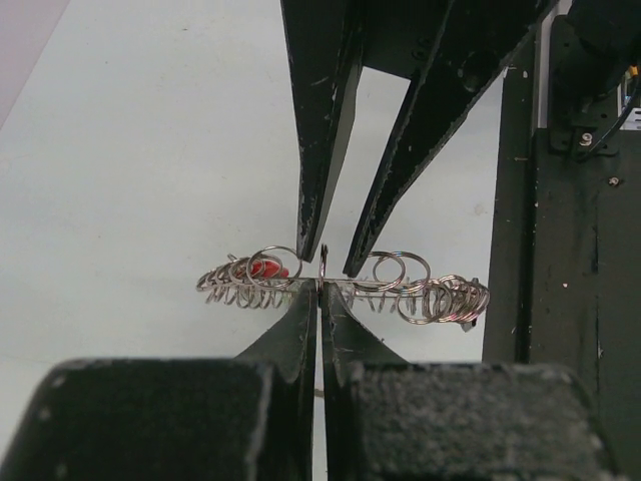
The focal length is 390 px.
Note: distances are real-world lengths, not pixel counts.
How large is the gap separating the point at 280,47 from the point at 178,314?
1.291ft

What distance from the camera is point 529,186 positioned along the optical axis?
445mm

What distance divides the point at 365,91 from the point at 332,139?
42.6 cm

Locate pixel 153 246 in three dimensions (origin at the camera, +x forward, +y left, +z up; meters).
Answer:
(0.482, 0.211, -0.003)

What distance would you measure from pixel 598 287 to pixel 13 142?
2.556 ft

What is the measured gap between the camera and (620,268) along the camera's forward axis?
0.389 m

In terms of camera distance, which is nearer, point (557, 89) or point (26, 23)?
point (557, 89)

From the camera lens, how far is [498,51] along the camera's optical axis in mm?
93

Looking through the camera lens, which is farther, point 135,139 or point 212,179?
point 135,139

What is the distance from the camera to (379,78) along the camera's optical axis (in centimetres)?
51.5

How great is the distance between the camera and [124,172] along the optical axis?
1.724ft

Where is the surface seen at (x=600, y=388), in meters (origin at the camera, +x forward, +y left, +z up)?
(0.358, -0.256, -0.134)

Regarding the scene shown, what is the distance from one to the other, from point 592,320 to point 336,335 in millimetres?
390

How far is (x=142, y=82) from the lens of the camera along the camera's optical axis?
1.887ft

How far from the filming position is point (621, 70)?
0.411 meters

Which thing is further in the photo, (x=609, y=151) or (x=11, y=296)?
(x=11, y=296)

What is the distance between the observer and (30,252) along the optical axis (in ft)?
1.662

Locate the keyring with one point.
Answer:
(446, 302)
